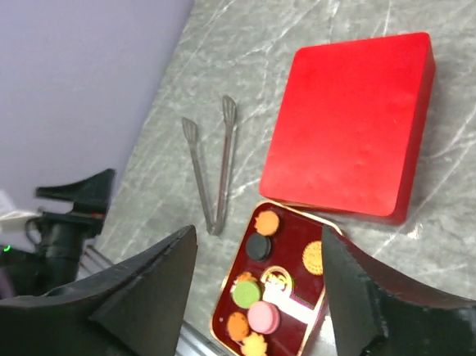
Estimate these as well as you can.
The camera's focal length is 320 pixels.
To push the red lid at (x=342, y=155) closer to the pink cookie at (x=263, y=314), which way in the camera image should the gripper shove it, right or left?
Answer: left
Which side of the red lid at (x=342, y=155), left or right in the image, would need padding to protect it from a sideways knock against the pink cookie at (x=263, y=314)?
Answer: left
